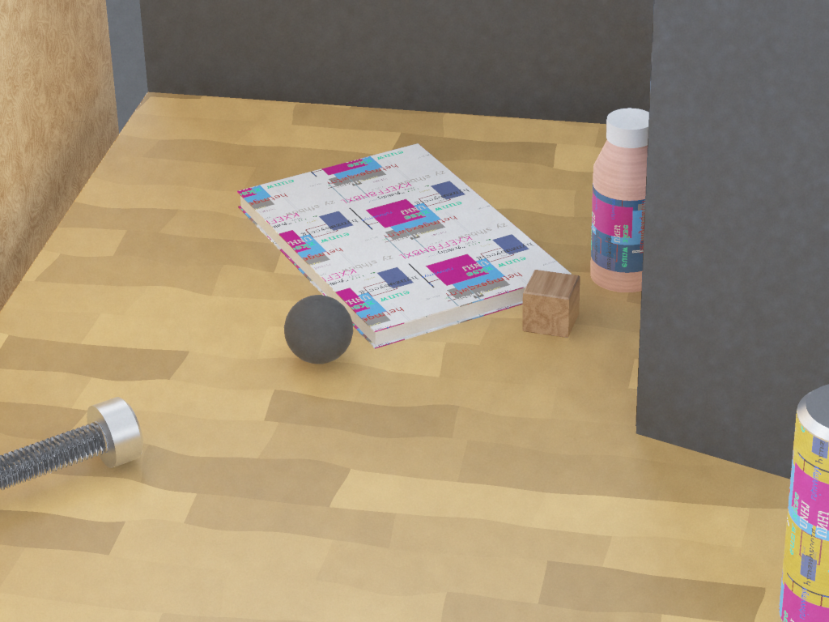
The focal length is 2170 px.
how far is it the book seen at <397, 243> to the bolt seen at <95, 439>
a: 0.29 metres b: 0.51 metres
a
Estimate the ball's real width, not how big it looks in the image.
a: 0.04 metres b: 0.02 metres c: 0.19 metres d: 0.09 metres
a
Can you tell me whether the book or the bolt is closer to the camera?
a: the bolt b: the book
a
